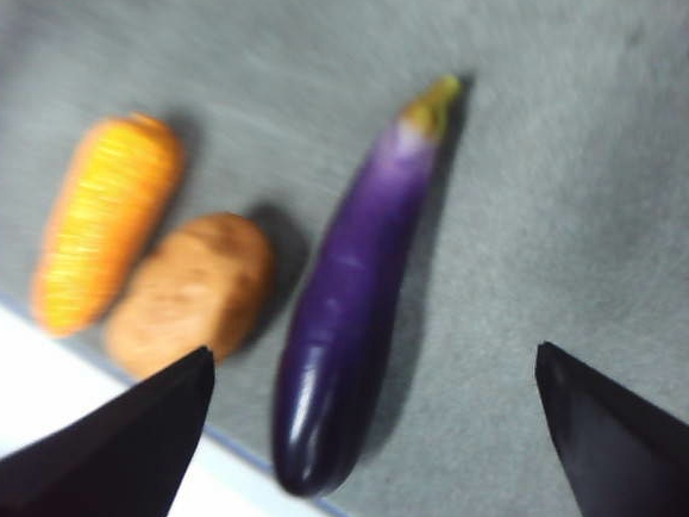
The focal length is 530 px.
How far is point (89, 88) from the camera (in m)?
0.358
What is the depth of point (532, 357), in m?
0.237
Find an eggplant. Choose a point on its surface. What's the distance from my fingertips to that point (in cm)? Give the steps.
Where the fingertips would meet: pixel (379, 361), depth ≈ 12.3 cm
Eggplant: pixel (332, 366), depth ≈ 22.1 cm
Forward = object depth - fingertip depth = 22.1 - 12.3 = 9.8 cm
Right of the fingertips ≈ -1.8 cm
Down from the fingertips ≈ 2.5 cm
Straight-line distance = √(forward² + right² + down²) = √(9.8² + (-1.8)² + 2.5²) = 10.3 cm
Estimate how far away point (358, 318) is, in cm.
22.6
